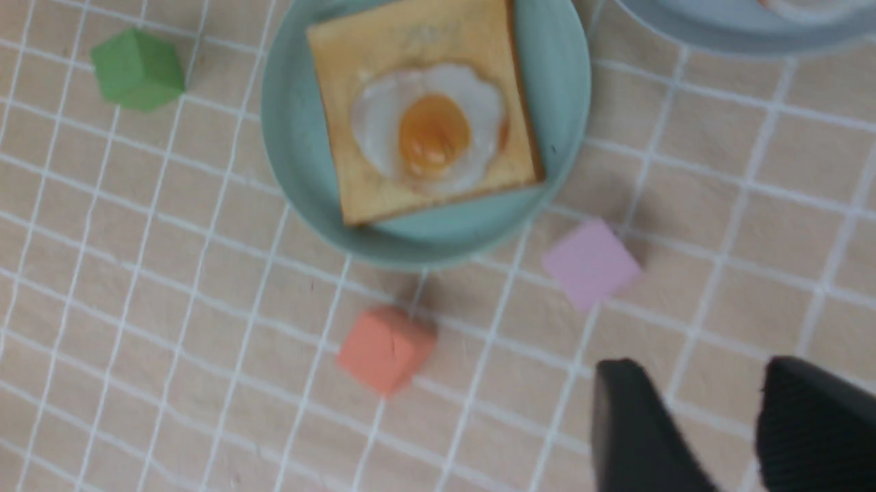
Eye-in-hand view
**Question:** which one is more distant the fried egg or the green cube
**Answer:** The green cube

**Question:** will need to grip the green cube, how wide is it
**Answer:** About 0.049 m

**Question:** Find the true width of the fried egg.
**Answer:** About 0.083 m

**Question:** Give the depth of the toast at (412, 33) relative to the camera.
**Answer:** About 0.332 m

